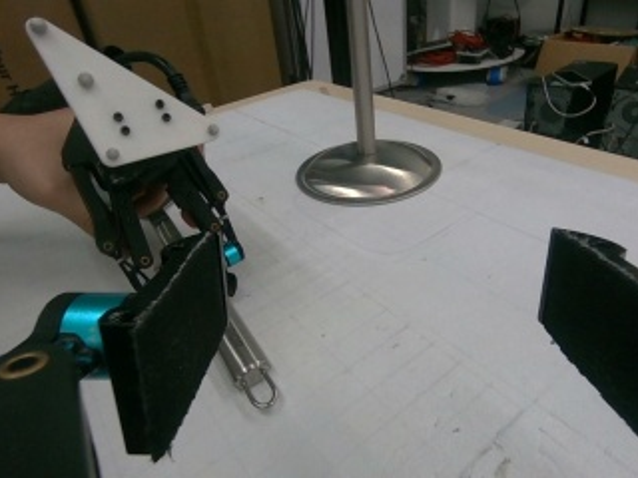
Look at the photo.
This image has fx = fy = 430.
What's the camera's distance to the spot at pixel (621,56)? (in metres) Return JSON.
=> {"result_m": 2.061}
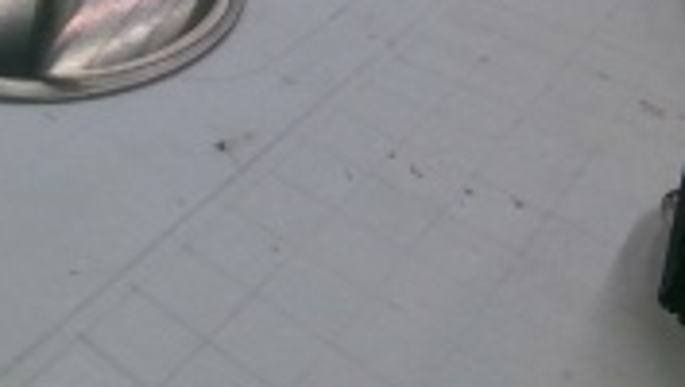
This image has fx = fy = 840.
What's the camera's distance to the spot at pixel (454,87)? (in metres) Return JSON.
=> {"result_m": 0.303}
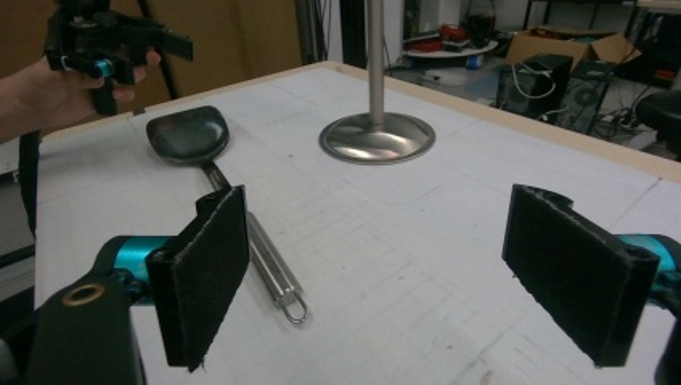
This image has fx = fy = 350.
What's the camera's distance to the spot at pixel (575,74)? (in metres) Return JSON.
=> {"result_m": 1.559}
